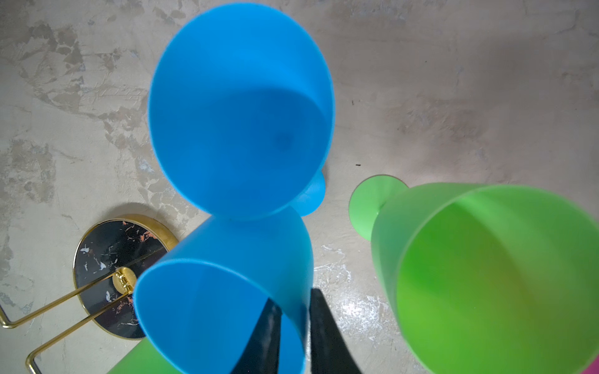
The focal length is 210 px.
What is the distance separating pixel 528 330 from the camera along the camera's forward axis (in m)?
0.099

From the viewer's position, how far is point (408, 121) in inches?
9.36

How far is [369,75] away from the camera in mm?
238

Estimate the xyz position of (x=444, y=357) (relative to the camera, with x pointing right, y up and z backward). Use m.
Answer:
(0.070, -0.076, -0.099)

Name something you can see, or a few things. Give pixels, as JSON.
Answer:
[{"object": "upright blue wine glass", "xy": [227, 259]}]

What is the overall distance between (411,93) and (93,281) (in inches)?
17.83

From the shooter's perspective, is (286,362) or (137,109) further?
(137,109)

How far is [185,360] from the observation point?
10.1 cm

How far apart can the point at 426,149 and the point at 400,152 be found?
29mm

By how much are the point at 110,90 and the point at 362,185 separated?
34.3 cm

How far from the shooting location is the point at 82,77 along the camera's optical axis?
279 mm

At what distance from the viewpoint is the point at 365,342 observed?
26.5cm

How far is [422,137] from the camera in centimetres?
23.7

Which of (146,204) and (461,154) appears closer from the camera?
(461,154)

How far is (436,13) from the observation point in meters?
0.226

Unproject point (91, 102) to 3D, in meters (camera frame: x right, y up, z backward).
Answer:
(-0.273, 0.102, -0.280)

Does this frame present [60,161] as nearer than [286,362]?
No

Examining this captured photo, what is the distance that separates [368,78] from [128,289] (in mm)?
387
